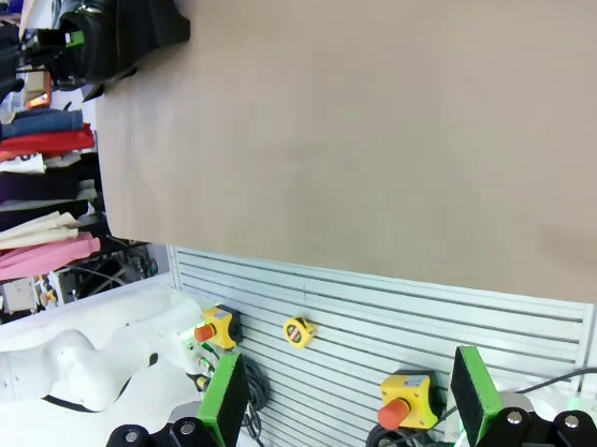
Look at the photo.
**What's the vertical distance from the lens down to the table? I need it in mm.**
354 millimetres

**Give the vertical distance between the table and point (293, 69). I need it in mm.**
0 millimetres

